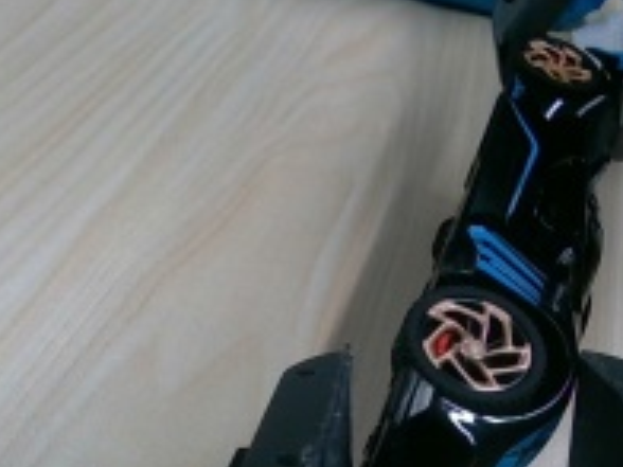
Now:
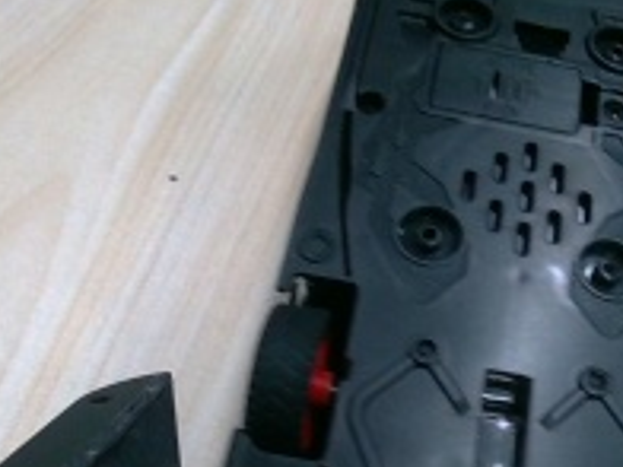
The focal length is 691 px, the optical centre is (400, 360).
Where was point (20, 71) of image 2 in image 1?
[202, 234]
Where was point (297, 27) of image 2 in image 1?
[423, 219]
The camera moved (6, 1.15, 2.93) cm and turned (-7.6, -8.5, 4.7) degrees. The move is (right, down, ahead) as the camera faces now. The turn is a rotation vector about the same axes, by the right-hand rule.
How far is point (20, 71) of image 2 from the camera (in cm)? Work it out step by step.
Same point in image 1: (202, 234)
Lens distortion: small
Without the rotation = (202, 234) rotated by (7.6, 8.5, -4.7) degrees = (291, 155)
Shift in x = 291 - 20 = 271 px
Pixels from centre = 291 - 400 = -109 px
Depth = (focal length * move right - pixels from centre * move ahead) / shift = (691 * 6 - (-109) * 2.93) / 271 = (4146 - (-319.37)) / 271 = 4465.37 / 271 = 16.5 cm
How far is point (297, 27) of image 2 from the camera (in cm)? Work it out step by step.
Same point in image 1: (423, 219)
Lens distortion: small
Without the rotation = (423, 219) rotated by (7.6, 8.5, -4.7) degrees = (514, 111)
Shift in x = 514 - 297 = 217 px
Pixels from centre = 514 - 400 = 114 px
Depth = (focal length * move right - pixels from centre * move ahead) / shift = (691 * 6 - 114 * 2.93) / 217 = (4146 - 334.02) / 217 = 3811.98 / 217 = 17.6 cm
